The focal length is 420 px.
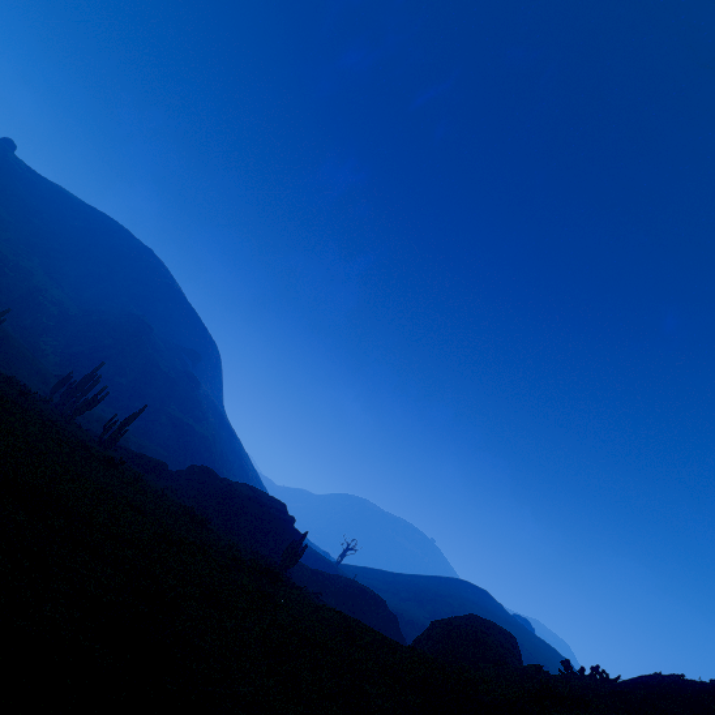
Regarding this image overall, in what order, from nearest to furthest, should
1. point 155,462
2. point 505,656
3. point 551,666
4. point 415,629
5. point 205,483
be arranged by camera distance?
point 505,656
point 155,462
point 205,483
point 415,629
point 551,666

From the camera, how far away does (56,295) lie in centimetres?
7858

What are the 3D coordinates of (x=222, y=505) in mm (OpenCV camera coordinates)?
(-11778, 13154, 37534)

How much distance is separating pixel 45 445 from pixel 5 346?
4802 cm

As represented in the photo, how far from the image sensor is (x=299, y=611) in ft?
33.9

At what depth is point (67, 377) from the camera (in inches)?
1576

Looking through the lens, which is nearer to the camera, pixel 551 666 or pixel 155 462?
pixel 155 462

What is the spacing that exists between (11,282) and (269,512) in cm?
6022

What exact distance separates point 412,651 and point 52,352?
72602 mm

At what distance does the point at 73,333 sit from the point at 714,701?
8583 centimetres

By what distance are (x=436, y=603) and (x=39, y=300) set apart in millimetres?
86094

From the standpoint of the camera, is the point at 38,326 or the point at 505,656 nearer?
the point at 505,656

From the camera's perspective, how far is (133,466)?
114 feet

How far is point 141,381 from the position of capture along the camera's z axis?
248 feet

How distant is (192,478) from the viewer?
134 ft

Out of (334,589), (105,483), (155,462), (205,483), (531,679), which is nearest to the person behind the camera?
(105,483)

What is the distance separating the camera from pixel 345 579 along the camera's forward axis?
155ft

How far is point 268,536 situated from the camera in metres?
38.9

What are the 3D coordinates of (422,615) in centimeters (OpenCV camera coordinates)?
(1124, 4387, 6994)

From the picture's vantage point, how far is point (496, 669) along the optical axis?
13.1m

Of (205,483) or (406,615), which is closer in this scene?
(205,483)

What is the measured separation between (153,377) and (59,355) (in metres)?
15.5

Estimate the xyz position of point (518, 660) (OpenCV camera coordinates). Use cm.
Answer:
(862, 1611, 2151)
